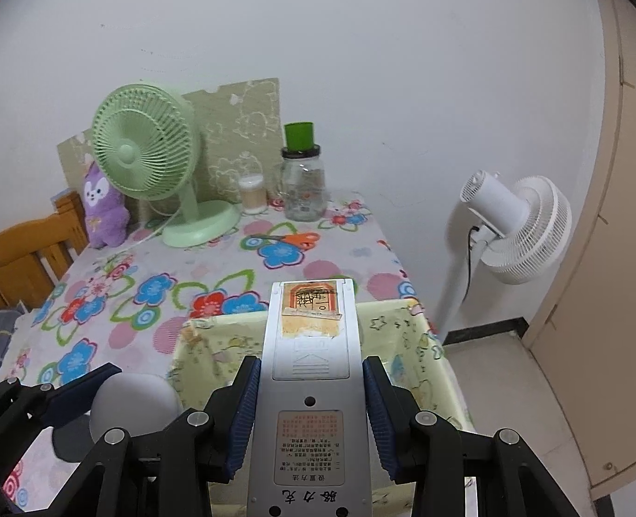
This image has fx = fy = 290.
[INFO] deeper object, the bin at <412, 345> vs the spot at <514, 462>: The bin at <412, 345>.
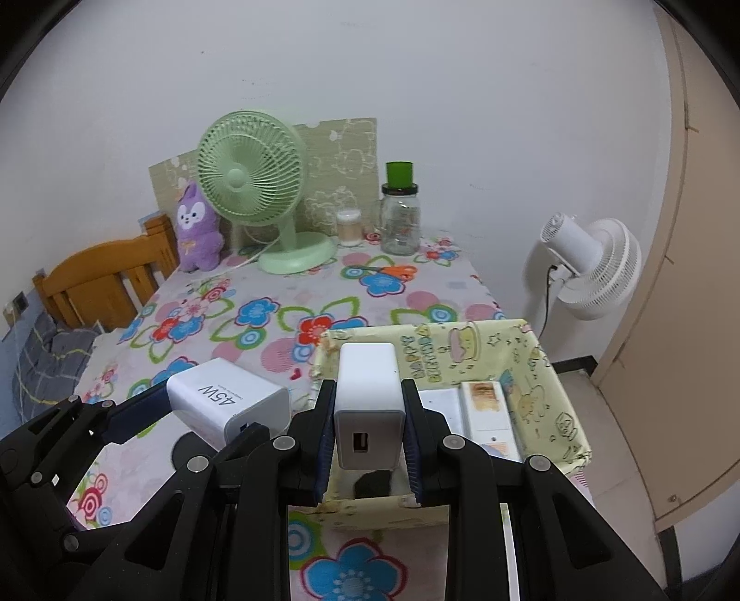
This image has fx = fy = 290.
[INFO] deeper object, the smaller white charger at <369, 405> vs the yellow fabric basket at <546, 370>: The yellow fabric basket.
